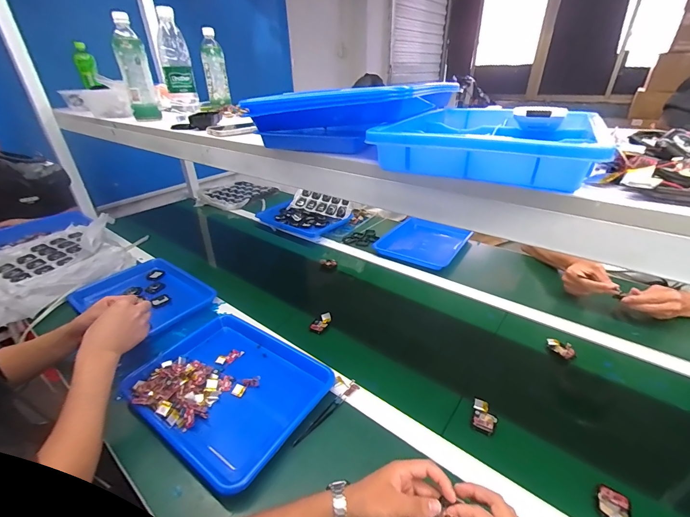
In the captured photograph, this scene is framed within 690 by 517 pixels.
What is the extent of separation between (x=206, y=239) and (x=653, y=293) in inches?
65.19

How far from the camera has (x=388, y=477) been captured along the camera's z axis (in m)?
0.404

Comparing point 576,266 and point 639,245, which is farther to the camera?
point 576,266

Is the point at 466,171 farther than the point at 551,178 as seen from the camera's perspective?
Yes

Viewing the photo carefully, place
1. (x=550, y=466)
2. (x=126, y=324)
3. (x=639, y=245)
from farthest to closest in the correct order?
(x=126, y=324) → (x=550, y=466) → (x=639, y=245)

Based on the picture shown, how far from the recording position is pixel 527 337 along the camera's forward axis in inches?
27.62

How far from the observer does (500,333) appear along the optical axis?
2.402 ft

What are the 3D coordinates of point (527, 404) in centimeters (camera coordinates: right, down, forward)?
(38.5, 30.9, 68.9)

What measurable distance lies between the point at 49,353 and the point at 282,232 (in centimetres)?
73.7

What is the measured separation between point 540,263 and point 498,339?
392 mm

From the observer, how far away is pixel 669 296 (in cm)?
69.1

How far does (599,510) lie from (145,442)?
0.684 m

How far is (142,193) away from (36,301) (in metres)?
1.292

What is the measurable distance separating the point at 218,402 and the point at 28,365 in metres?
0.385

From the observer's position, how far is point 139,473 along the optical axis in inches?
21.00

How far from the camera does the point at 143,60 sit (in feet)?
2.423

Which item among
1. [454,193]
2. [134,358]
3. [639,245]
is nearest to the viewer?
[639,245]

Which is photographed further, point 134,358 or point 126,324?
point 134,358

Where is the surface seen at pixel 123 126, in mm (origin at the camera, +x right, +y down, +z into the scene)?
(-543, -326, 802)

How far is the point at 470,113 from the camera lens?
52.1cm

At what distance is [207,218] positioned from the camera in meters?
1.508

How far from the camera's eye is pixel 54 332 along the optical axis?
63.5 centimetres

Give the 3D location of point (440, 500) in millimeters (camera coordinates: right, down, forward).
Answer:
(114, 290, 392)
